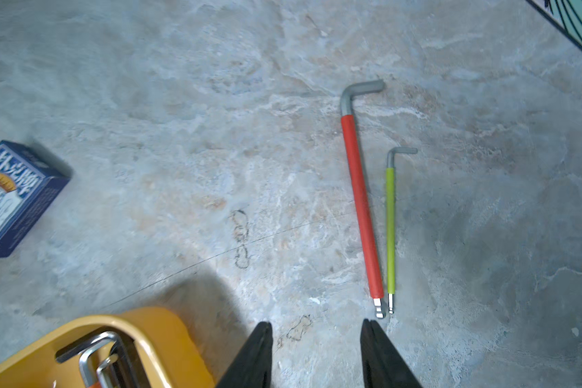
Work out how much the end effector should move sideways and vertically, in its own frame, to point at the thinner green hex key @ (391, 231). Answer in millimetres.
Right 80 millimetres, down 42 millimetres
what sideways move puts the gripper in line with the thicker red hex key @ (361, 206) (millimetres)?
Right 49 millimetres
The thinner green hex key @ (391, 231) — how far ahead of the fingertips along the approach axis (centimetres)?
13.9 centimetres
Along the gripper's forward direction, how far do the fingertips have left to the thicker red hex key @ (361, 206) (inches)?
5.7 inches
